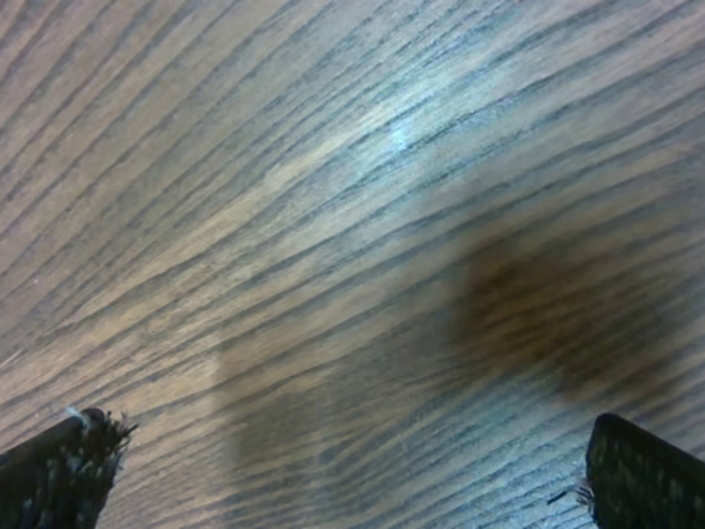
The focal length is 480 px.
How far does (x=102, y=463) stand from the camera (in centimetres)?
9.0

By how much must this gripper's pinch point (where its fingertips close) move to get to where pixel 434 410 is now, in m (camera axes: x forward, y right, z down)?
(0.029, 0.020, 0.004)

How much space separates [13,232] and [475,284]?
14.4cm

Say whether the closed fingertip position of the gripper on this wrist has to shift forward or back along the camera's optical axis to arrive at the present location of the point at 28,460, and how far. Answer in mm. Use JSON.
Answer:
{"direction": "back", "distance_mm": 25}

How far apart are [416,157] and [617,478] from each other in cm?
8.0

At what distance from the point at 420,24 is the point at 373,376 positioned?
0.294ft

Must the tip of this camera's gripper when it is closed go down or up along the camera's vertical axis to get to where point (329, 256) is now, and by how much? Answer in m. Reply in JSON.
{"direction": "up", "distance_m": 0.037}

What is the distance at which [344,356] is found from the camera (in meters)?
0.129

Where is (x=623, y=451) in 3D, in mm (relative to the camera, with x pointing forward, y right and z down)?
(84, 48, 33)

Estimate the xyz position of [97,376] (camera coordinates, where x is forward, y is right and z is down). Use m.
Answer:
(0.151, -0.080, 0.036)

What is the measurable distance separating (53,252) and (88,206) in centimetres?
2.0

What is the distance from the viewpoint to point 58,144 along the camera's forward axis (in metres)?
0.145

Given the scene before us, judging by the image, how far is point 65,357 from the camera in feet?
0.504

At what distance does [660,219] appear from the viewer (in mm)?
105

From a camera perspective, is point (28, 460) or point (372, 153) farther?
point (372, 153)

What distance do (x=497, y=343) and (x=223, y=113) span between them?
0.308 feet

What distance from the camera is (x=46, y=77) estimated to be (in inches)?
5.63

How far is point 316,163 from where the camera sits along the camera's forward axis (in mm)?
124

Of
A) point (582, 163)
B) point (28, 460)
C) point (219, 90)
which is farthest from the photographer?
point (219, 90)

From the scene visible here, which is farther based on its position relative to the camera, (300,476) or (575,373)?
(300,476)

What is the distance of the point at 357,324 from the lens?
0.127 m

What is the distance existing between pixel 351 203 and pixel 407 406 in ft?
0.181

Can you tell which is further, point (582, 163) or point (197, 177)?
point (197, 177)

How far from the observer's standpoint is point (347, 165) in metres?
0.122

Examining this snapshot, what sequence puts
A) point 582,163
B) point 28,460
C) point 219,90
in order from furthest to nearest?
point 219,90 > point 582,163 > point 28,460

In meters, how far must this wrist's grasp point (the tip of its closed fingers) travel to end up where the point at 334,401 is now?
0.037

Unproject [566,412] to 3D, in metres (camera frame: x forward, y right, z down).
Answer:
(0.115, 0.052, 0.036)
